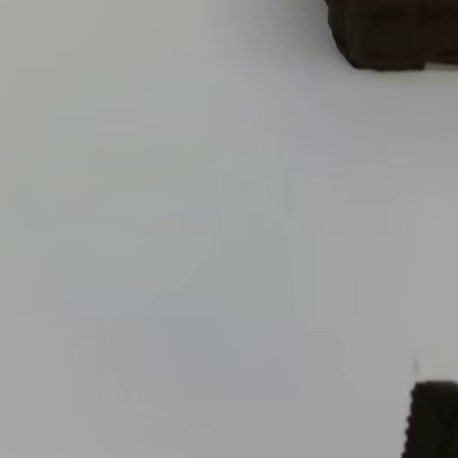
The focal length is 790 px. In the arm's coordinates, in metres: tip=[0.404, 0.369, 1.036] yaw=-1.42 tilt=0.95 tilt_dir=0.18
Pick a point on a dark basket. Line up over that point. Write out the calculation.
Dark basket: at (426, 18)
Spot straight below the gripper: below the image
Gap right in the image ~ 0.151 m
Gap up in the image ~ 0.293 m
Image right, in the arm's axes = (cos(yaw), sin(yaw)) = (cos(-1.42), sin(-1.42)) = (0.150, -0.989)
Image up, in the arm's axes = (-sin(yaw), cos(yaw)) = (0.989, 0.150)
Move = gap right * image right + gap up * image up = 0.151 * (0.150, -0.989) + 0.293 * (0.989, 0.150) = (0.312, -0.105) m
Target = tip + move = (0.404, 0.369) + (0.312, -0.105) = (0.716, 0.264) m
Length of the move = sqrt(0.312**2 + (-0.105)**2) = 0.329 m
Lined up to begin with (within 0.02 m)? 0.329 >= 0.02, so no
